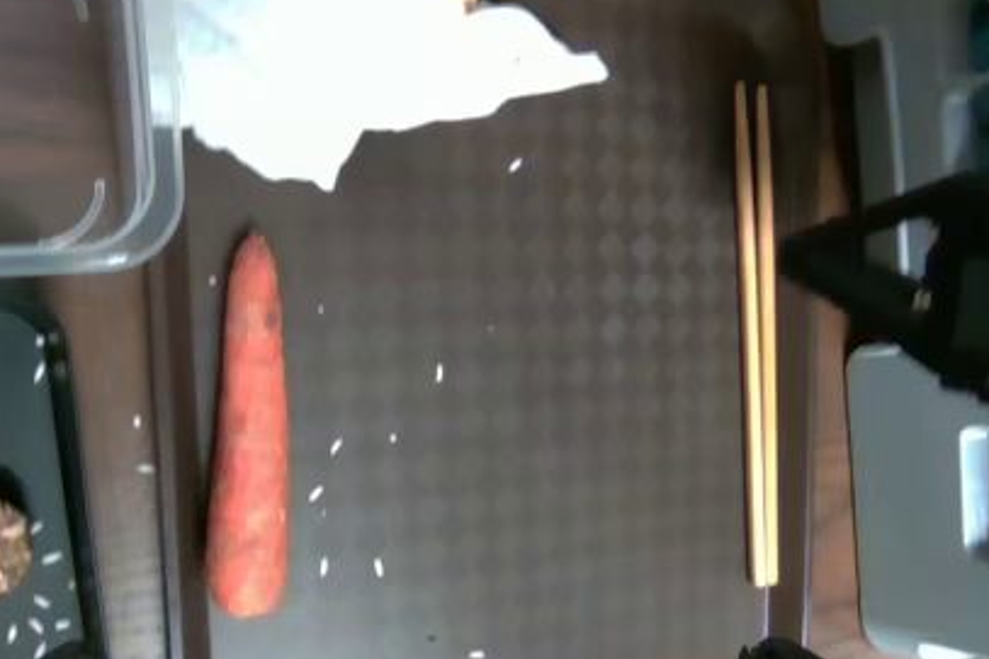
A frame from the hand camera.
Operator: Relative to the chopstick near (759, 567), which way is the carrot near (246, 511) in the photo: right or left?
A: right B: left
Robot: B: left
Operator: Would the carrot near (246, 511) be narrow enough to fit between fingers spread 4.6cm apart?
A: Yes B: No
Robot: A: Yes
